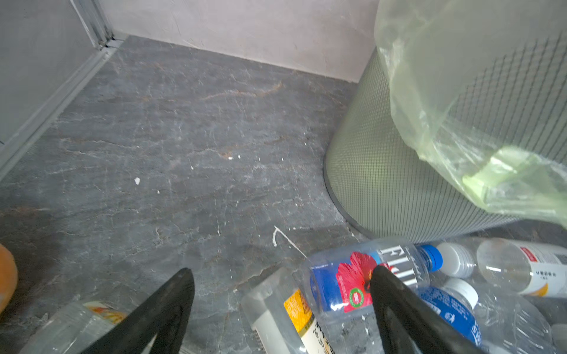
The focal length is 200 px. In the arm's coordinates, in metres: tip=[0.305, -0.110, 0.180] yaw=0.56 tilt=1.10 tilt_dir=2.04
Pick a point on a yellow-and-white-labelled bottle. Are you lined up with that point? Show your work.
Yellow-and-white-labelled bottle: pixel (295, 319)
Spot straight below the gripper: (259, 302)
Offset right in the picture ≈ 0.034 m
Offset up in the picture ≈ -0.012 m
Picture right, in the arm's axes = (cos(yaw), sin(yaw)) = (cos(0.56), sin(0.56)) = (0.847, 0.531)
Picture up, in the arm's axes = (-sin(yaw), cos(yaw)) = (-0.531, 0.847)
Move = offset right * picture right + offset up * picture up = 0.034 * (0.847, 0.531) + (-0.012) * (-0.531, 0.847) = (0.035, 0.008) m
Target = tip + move = (0.305, -0.110) + (0.035, 0.008) = (0.340, -0.102) m
Distance to move = sqrt(0.035^2 + 0.008^2) = 0.036 m
Lined up (within 0.02 m)? 0.036 >= 0.02, so no
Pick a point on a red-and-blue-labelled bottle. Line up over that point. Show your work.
Red-and-blue-labelled bottle: pixel (352, 285)
Spot straight below the gripper: (259, 302)
Offset right in the picture ≈ 0.090 m
Offset up in the picture ≈ 0.014 m
Picture right, in the arm's axes = (cos(yaw), sin(yaw)) = (cos(0.56), sin(0.56)) = (0.847, 0.531)
Picture up, in the arm's axes = (-sin(yaw), cos(yaw)) = (-0.531, 0.847)
Move = offset right * picture right + offset up * picture up = 0.090 * (0.847, 0.531) + 0.014 * (-0.531, 0.847) = (0.069, 0.060) m
Target = tip + move = (0.305, -0.110) + (0.069, 0.060) = (0.374, -0.050) m
Distance to move = sqrt(0.069^2 + 0.060^2) = 0.091 m
Lined up to begin with (within 0.02 m)? 0.091 >= 0.02, so no
